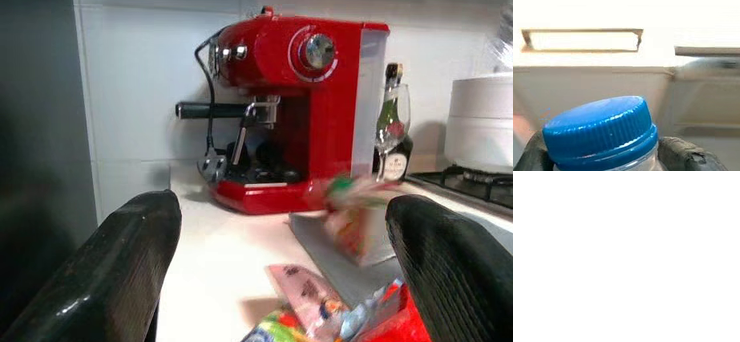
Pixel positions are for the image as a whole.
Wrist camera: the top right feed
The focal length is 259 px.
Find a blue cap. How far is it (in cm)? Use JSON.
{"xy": [601, 126], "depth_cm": 6.5}
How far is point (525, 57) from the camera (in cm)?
42.0
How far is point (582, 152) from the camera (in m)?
0.07
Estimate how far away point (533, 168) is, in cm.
6.9
